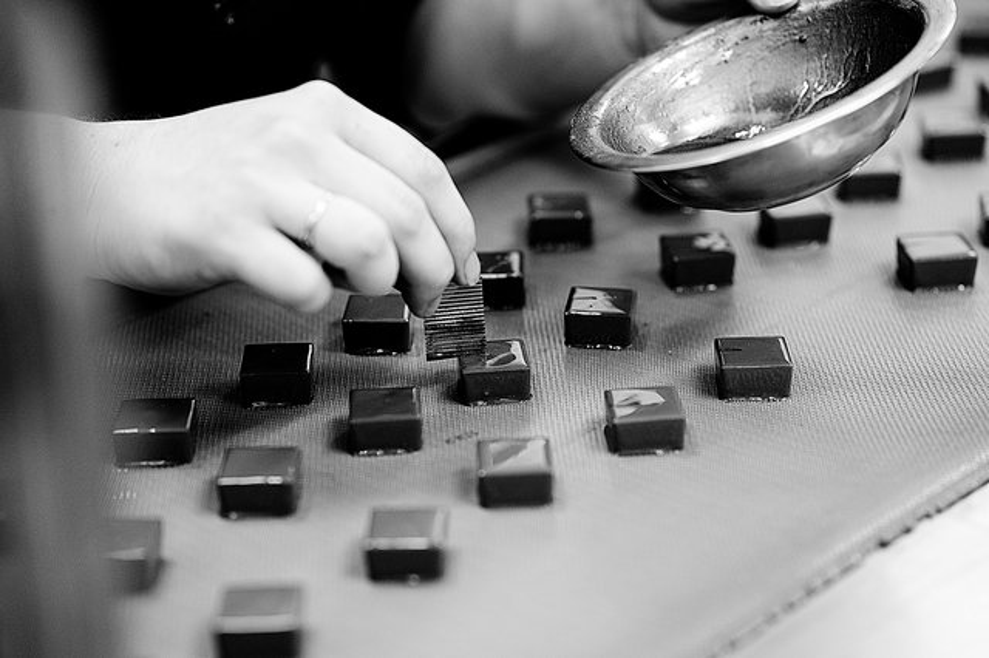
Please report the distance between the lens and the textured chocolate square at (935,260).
I'd say 0.666 m.
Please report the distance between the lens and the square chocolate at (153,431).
I'd say 0.583 m.
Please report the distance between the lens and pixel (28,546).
I'd say 0.350 m.
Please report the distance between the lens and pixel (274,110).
I'd say 0.579 m.
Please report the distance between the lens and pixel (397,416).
I'd say 0.588 m.
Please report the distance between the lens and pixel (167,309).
I'd say 0.676 m.
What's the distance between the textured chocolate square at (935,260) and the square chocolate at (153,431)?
Approximately 0.270 m.
